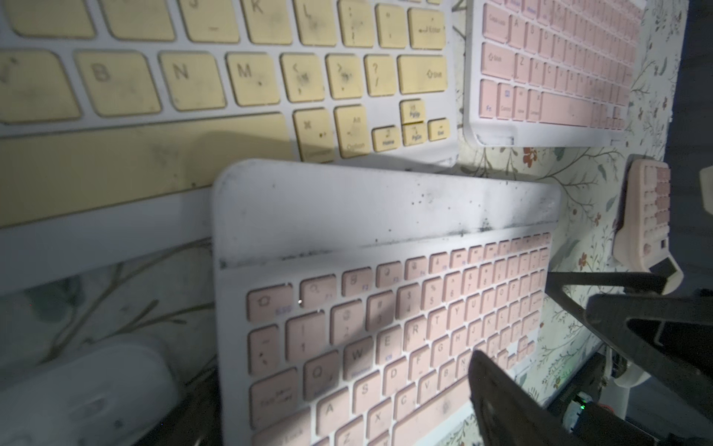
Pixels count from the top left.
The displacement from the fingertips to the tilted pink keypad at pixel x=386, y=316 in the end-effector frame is 1.3 cm right, 0.4 cm up and 1.8 cm forward.
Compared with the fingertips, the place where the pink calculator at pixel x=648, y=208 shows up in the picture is higher.
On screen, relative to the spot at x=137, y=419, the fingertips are higher.
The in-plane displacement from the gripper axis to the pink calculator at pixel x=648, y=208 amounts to 33.6 cm right and 2.7 cm down.
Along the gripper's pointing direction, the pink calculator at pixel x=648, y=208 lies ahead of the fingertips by 19.8 cm.
